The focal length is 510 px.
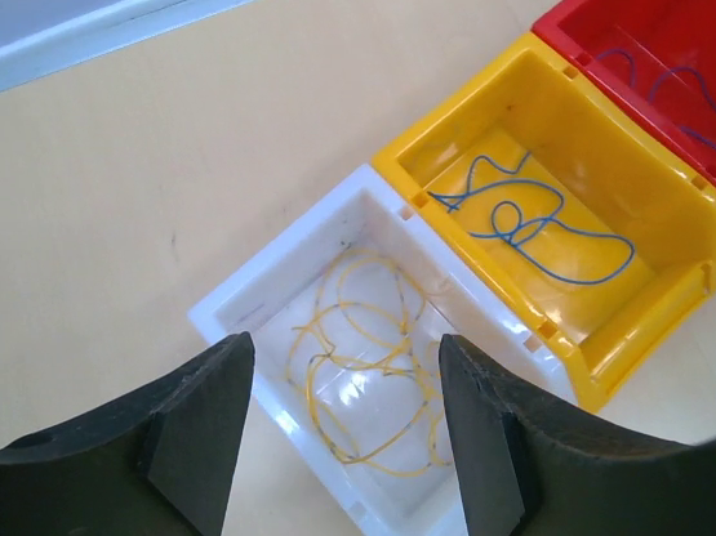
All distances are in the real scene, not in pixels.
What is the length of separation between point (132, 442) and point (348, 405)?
243 millimetres

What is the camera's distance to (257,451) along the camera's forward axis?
302 mm

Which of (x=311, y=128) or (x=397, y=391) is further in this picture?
(x=311, y=128)

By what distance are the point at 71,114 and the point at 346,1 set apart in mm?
216

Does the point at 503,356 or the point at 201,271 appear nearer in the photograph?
the point at 503,356

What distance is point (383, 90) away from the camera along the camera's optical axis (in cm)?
36.2

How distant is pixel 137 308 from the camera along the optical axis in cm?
32.8

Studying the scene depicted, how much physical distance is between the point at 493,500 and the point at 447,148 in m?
0.25

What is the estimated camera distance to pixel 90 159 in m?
0.36

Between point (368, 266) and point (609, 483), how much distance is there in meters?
0.28

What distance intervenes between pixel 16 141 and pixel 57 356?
0.526 ft

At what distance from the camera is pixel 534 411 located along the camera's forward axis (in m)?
0.09

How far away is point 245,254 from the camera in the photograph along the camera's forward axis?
33.5 centimetres

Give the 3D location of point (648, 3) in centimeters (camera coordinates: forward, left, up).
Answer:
(32.9, -18.9, 17.2)

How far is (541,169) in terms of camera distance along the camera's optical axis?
13.34 inches

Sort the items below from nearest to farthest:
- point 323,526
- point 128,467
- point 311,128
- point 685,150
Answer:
point 128,467 → point 685,150 → point 323,526 → point 311,128

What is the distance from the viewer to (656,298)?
0.28m

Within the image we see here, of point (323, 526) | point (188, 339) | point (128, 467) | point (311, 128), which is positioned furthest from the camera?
point (311, 128)

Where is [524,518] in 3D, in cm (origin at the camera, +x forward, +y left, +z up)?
(6.9, -2.3, -3.5)

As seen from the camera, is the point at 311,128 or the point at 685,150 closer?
the point at 685,150

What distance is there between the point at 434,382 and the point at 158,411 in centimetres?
23.9

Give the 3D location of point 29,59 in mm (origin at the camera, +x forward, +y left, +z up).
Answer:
(384, 247, 156)

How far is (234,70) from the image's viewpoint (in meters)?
0.37
